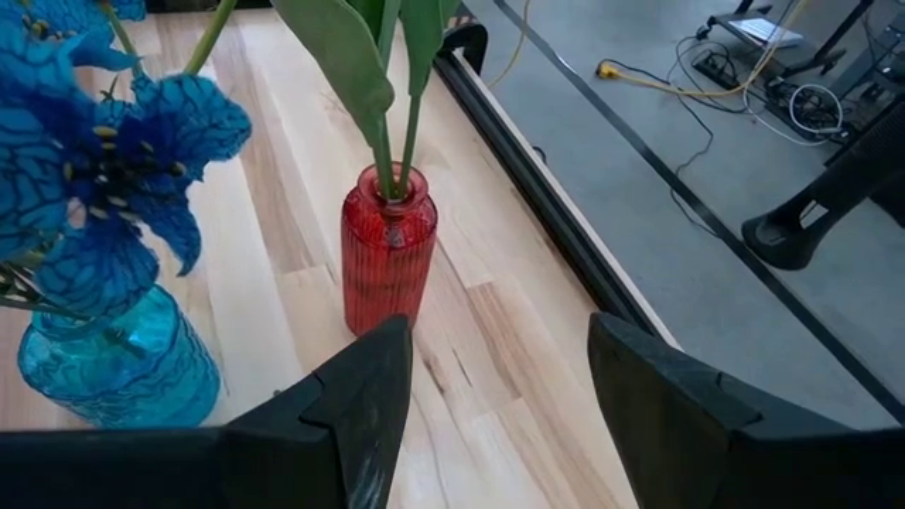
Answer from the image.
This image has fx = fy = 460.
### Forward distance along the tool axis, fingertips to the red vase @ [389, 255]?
About 12.8 cm along the axis.

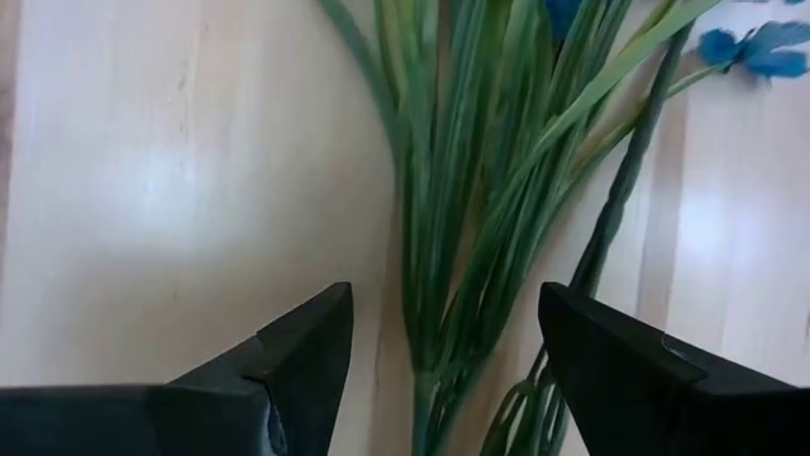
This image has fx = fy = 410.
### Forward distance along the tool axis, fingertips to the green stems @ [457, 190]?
About 1.5 cm along the axis.

